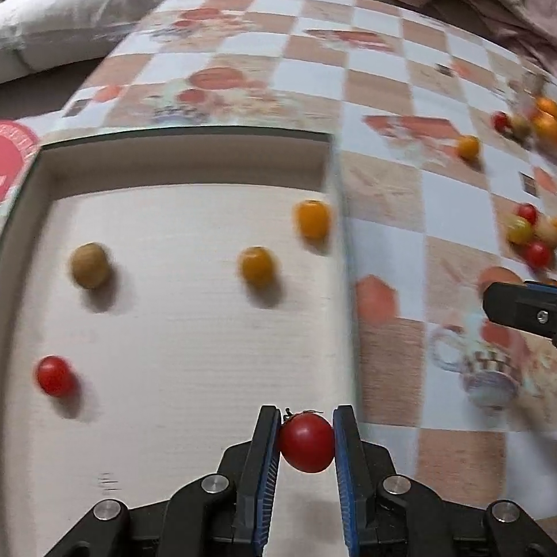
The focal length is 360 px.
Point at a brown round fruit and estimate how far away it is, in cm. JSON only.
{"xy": [91, 268], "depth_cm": 16.7}
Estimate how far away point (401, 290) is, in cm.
21.5
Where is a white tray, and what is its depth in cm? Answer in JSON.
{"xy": [174, 354], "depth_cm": 17.9}
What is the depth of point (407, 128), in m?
0.265
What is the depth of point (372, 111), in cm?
26.6
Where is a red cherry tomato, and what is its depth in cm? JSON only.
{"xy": [305, 434], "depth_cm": 11.3}
